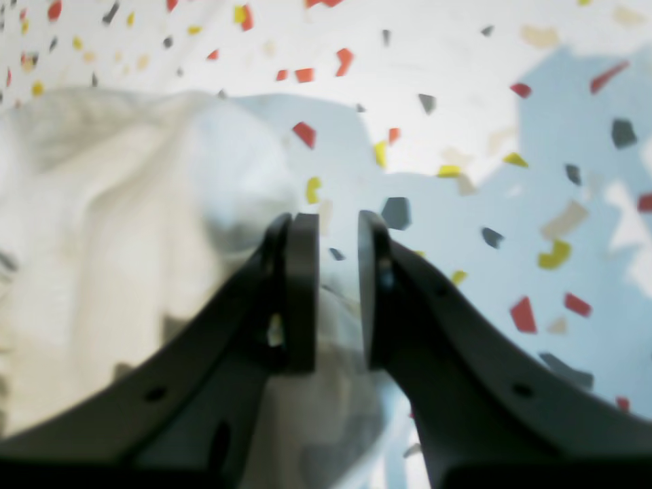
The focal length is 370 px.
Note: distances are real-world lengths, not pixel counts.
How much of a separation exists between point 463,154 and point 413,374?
8.5 cm

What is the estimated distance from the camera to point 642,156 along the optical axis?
0.370ft

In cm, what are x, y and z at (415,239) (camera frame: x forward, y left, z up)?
(14.1, -3.4, 0.2)

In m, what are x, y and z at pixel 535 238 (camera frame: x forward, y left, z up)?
(0.125, -0.071, 0.002)

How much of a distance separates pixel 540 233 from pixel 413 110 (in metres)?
0.063

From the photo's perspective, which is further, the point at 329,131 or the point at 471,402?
the point at 329,131

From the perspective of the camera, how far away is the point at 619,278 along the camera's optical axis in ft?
0.380

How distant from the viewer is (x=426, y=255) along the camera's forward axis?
14.0 centimetres

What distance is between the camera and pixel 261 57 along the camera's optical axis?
164mm

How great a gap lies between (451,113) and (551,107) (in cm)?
3.2

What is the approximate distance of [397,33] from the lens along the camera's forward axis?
141 millimetres

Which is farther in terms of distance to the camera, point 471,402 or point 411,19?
point 411,19

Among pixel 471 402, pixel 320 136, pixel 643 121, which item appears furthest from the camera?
pixel 320 136

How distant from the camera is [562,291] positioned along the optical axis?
0.401ft

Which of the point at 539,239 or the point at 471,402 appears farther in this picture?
the point at 539,239

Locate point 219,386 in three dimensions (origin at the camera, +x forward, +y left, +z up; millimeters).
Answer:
(65, 19, -25)

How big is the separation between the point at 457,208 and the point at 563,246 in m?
0.036

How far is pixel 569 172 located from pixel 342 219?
0.081m

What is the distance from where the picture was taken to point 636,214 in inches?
4.47

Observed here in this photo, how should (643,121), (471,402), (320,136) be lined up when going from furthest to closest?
(320,136), (643,121), (471,402)

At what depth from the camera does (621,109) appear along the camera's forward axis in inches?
4.51

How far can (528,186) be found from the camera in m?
0.125
